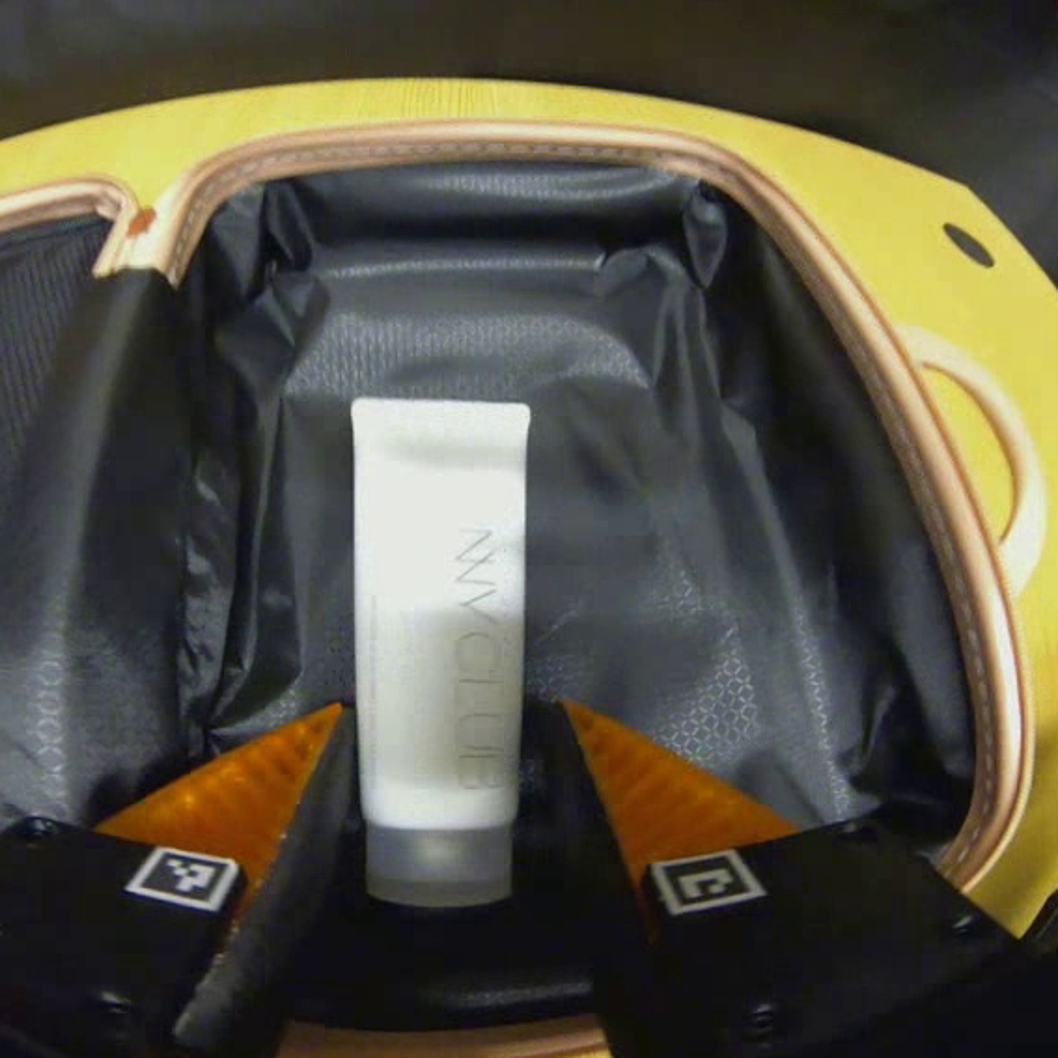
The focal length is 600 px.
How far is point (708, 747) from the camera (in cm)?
15.1
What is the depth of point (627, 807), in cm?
8.9
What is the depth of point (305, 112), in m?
0.30
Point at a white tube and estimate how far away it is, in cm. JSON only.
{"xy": [428, 756], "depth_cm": 12.4}
